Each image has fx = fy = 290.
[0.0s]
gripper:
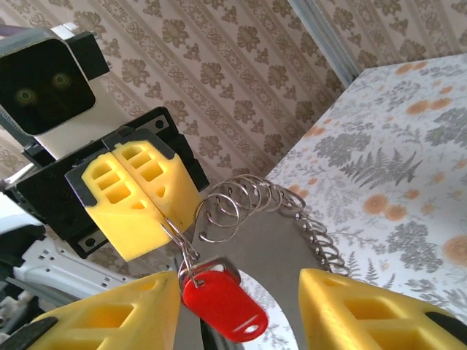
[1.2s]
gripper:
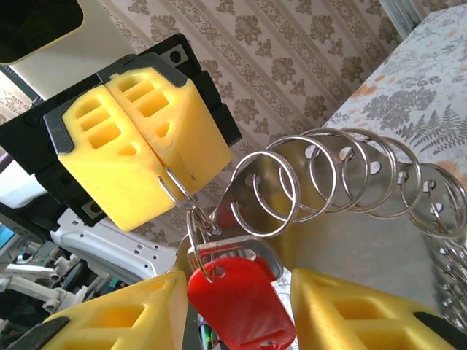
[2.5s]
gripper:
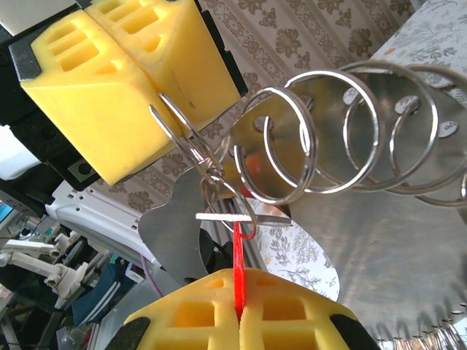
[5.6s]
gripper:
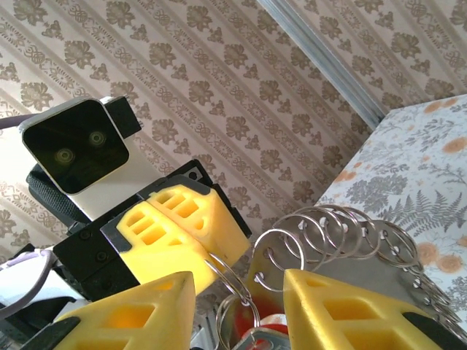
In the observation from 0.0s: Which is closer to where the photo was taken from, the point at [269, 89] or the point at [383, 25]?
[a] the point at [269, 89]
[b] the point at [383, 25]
b
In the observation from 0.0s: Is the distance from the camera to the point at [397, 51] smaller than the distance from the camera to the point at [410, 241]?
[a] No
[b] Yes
a
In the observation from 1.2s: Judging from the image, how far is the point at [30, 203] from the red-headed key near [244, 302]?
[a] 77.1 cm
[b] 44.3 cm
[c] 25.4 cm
b
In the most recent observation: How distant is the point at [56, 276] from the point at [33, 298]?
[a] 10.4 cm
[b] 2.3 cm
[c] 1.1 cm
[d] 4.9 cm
a
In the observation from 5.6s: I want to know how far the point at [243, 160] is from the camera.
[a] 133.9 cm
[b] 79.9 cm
b
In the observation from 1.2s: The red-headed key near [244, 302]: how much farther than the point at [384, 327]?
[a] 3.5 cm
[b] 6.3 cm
a
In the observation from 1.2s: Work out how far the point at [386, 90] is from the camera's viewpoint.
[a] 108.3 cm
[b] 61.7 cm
b
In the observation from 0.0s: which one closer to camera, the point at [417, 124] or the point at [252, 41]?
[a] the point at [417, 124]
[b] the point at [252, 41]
a
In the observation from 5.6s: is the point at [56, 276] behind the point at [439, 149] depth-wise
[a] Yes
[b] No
b
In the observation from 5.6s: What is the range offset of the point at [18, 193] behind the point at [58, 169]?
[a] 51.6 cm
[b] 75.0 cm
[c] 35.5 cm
a
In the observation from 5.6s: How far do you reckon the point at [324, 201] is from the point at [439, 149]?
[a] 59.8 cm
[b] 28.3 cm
b
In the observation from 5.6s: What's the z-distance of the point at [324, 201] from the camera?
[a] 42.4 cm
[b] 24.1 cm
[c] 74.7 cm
c
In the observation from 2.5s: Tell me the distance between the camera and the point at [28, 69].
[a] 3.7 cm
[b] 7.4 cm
b
